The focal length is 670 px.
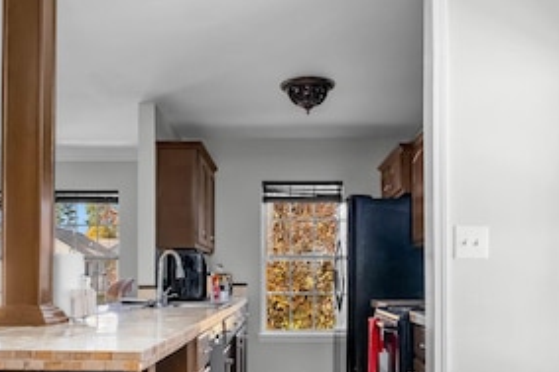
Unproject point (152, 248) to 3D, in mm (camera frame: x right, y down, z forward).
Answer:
(-955, 484, 5033)

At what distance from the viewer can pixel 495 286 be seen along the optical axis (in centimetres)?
259

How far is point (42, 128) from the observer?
2.77 meters

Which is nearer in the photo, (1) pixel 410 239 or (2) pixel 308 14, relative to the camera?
(2) pixel 308 14

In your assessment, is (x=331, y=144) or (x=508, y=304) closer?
(x=508, y=304)

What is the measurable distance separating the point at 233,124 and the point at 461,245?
148 inches

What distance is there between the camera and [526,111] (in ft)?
8.77

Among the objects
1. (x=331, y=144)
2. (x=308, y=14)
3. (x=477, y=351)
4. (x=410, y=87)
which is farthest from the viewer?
(x=331, y=144)

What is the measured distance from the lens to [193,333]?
7.54 ft

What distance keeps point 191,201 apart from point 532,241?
3.26 meters

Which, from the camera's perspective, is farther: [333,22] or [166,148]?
[166,148]

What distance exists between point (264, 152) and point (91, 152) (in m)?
1.89

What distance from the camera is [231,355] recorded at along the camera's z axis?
4.64m

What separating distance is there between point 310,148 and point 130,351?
5.09 meters

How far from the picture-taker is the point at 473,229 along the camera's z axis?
261cm

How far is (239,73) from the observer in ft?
15.3

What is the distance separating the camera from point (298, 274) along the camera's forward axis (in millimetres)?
6424

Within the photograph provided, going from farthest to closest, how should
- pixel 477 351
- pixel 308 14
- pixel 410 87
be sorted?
pixel 410 87, pixel 308 14, pixel 477 351

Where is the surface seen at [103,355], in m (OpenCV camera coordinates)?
(-0.41, 0.39, 1.52)

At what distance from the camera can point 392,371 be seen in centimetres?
381

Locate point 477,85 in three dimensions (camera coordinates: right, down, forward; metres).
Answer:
(0.78, -0.39, 2.69)

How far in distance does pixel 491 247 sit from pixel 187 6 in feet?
6.45

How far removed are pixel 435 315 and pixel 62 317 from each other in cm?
151
